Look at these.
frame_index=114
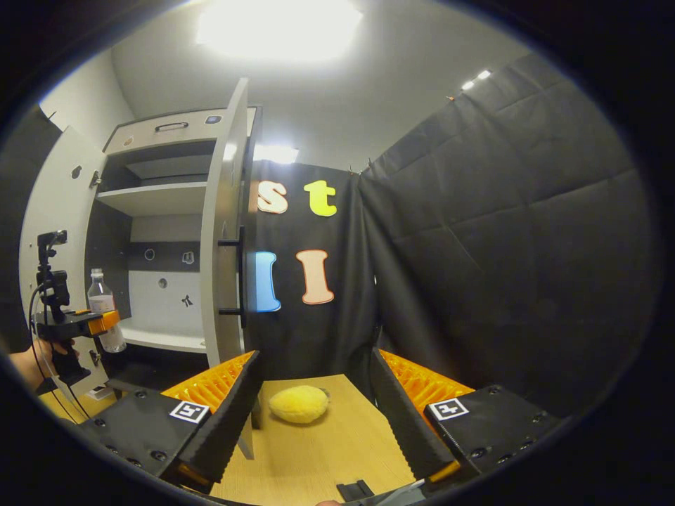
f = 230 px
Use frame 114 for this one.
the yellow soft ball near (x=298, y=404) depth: 48 centimeters
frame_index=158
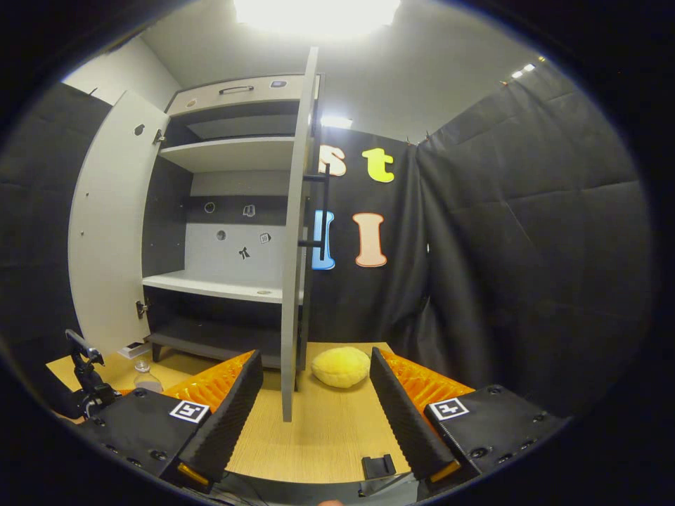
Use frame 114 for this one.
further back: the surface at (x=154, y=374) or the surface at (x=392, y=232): the surface at (x=392, y=232)
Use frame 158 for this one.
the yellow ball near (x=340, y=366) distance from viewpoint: 58 centimeters
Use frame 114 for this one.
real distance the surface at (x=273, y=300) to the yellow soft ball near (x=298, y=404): 49 centimeters
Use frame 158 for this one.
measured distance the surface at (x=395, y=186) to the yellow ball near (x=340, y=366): 99 centimeters
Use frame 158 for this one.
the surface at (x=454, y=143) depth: 83 centimeters
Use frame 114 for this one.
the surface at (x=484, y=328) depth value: 56 centimeters
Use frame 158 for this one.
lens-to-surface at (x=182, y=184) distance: 64 centimeters
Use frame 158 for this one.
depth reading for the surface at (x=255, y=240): 75 centimeters
